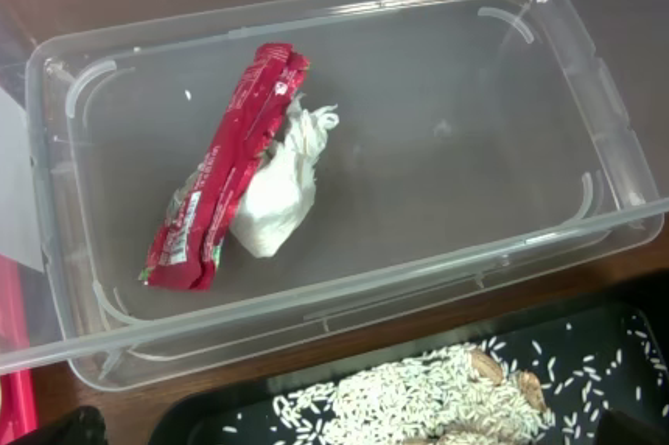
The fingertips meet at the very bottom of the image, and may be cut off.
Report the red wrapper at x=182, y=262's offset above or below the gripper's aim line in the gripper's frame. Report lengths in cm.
2.2 cm down
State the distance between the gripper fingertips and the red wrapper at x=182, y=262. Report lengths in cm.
13.7 cm
